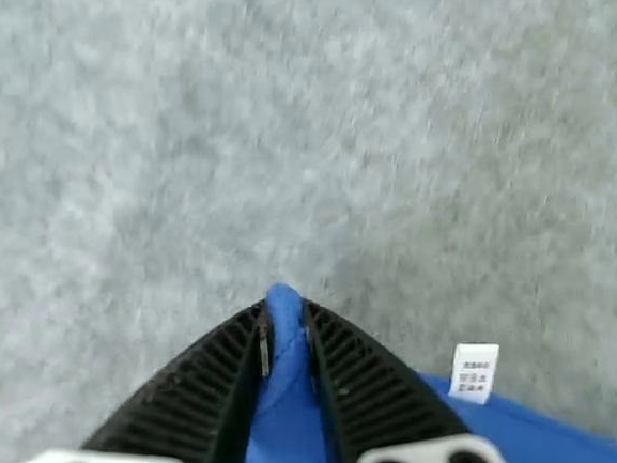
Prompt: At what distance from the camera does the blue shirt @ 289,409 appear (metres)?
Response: 0.124

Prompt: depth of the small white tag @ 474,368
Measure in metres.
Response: 0.175

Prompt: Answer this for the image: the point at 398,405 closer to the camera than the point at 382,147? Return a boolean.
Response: true

